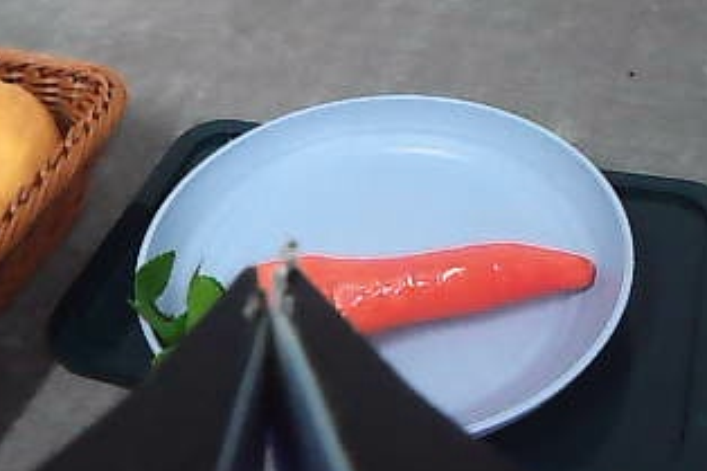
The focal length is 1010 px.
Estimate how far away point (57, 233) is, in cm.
47.1
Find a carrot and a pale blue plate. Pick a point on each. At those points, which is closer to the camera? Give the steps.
Carrot: at (433, 282), depth ≈ 38.8 cm
Pale blue plate: at (433, 149), depth ≈ 47.3 cm
Depths: 38.8 < 47.3
Answer: carrot
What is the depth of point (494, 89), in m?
0.53
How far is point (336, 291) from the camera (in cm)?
38.3
